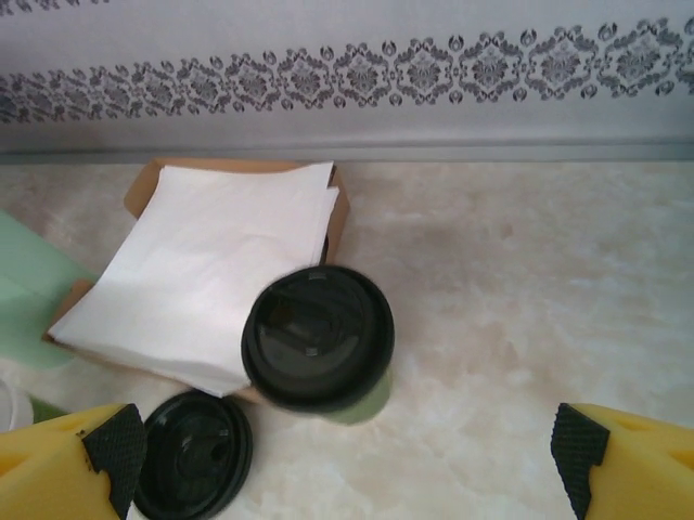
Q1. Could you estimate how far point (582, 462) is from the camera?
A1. 8.3 centimetres

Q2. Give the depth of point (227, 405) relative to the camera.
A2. 30.7 centimetres

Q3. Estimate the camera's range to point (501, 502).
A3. 27.4 centimetres

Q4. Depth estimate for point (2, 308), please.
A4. 33.2 centimetres

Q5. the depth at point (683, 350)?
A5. 29.8 centimetres

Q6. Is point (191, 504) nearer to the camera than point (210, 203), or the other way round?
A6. Point (191, 504)

